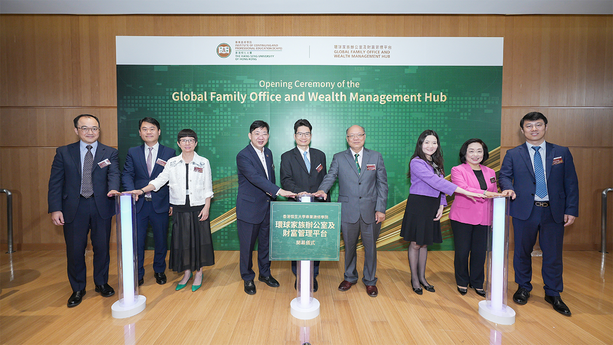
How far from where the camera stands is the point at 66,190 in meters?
2.57

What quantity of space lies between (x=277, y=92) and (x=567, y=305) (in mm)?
4017

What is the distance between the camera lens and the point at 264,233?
2.95 m

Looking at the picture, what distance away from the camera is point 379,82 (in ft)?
13.1

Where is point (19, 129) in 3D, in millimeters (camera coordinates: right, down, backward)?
(-4144, -620, -3992)

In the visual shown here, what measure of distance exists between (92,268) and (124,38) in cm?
315

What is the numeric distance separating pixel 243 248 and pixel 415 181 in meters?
1.88

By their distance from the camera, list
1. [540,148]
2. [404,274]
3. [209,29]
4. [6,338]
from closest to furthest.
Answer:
[6,338] < [540,148] < [404,274] < [209,29]

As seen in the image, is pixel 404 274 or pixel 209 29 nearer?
pixel 404 274

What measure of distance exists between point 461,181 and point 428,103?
5.78 ft

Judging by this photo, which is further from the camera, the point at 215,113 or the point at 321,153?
the point at 215,113

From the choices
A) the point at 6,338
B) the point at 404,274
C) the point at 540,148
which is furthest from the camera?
the point at 404,274

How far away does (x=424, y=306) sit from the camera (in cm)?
257

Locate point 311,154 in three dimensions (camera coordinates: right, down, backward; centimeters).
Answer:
(5, -19, -290)

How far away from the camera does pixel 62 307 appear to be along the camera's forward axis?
2553 mm

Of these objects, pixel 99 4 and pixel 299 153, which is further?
pixel 99 4

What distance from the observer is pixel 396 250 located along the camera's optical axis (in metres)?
4.17

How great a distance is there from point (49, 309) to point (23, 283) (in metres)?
0.90

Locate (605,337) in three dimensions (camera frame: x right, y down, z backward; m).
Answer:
(2.31, 1.27, -2.13)

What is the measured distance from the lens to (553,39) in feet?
13.0

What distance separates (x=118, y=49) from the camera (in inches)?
154

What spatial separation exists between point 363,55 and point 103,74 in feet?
12.2

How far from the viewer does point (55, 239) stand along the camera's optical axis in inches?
162
